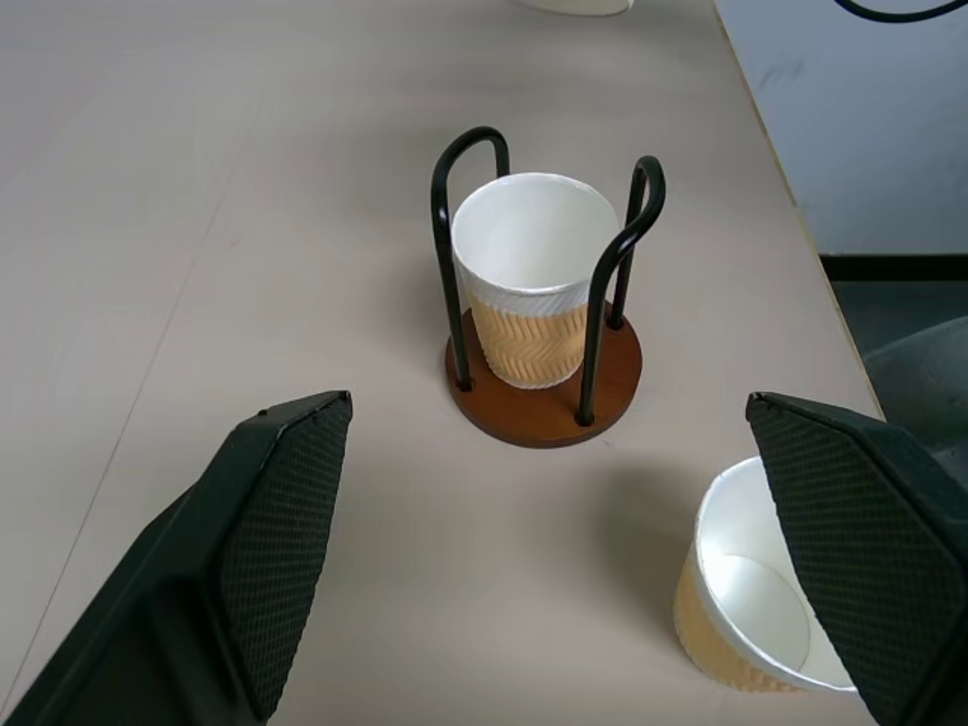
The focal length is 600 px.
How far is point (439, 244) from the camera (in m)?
0.247
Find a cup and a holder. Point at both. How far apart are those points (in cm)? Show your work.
Cup: at (533, 233), depth ≈ 28.3 cm
Holder: at (539, 419), depth ≈ 31.3 cm
Gap in the image plane ≈ 9.1 cm
Depth gap = 31.3 - 28.3 = 3.0 cm
Distance = √(gap in the image plane² + depth gap²) = √(9.1² + 3.0²) = 9.6 cm
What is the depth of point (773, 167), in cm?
42.7
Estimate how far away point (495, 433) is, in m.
0.315
